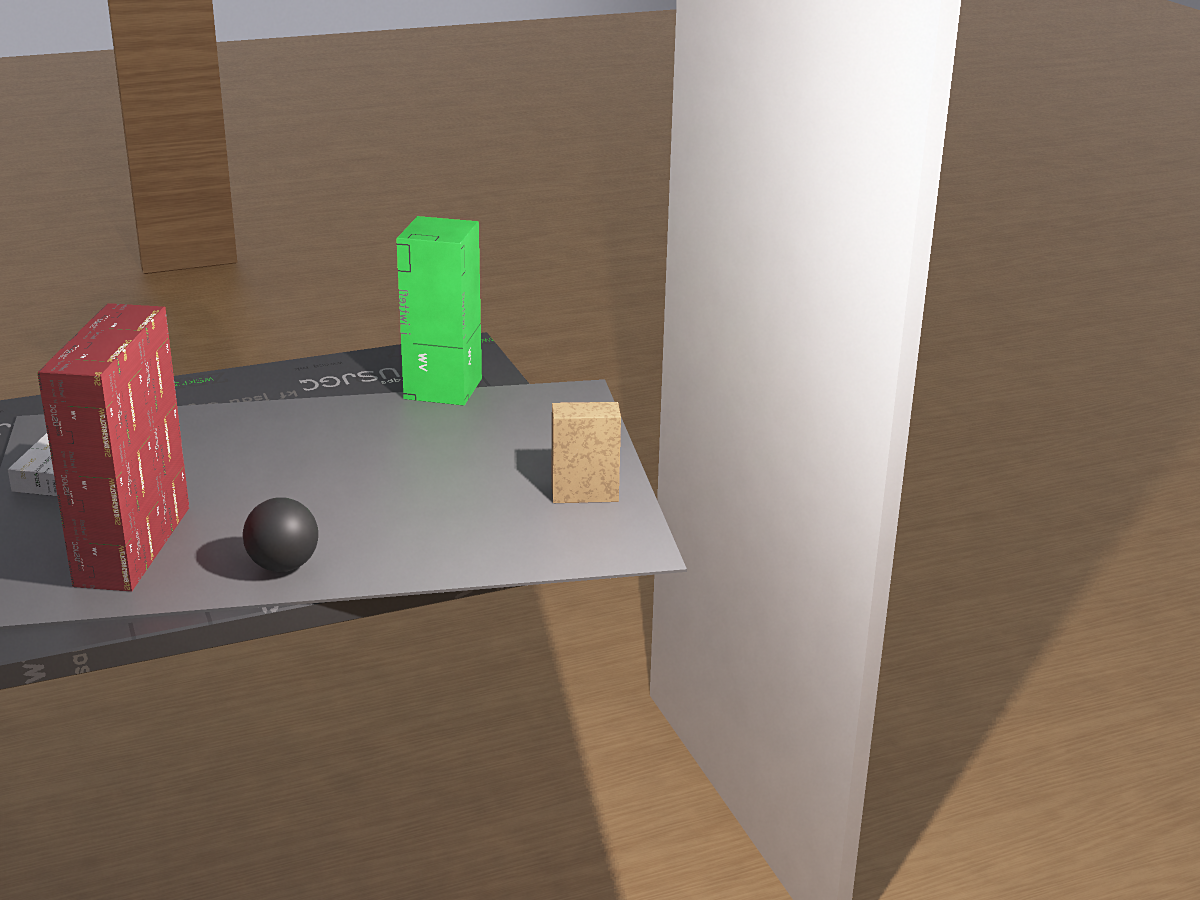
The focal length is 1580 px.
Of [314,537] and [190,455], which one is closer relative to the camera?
[314,537]

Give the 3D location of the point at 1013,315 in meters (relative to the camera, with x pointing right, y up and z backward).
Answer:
(0.939, 0.305, -3.580)

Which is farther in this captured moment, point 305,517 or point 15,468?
point 15,468

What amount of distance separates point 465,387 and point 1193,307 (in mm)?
2460

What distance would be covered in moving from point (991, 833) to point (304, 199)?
278.1 centimetres

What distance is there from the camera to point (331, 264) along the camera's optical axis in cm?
378.9

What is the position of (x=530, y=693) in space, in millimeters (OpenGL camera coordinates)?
(-101, -353, -2289)

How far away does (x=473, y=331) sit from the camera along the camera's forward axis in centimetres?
172.9

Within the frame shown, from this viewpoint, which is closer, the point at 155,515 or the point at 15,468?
the point at 155,515

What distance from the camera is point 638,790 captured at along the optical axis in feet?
6.900

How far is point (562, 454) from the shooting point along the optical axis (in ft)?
4.966

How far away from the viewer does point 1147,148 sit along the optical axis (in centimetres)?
475.4

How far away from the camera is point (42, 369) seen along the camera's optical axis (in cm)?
129.8

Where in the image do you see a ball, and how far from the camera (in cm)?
(280, 534), 138.0 cm

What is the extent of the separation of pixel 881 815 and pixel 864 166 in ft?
3.108

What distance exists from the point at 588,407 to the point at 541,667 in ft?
2.985

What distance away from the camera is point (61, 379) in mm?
1295

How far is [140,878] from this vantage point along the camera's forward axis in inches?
76.42
